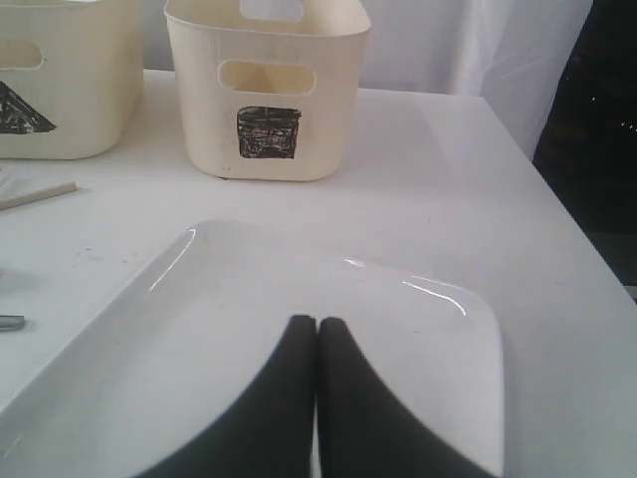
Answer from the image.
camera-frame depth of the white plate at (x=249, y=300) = 35.1 cm.
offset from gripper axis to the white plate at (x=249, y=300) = Left 4.6 cm, then down 10.5 cm.
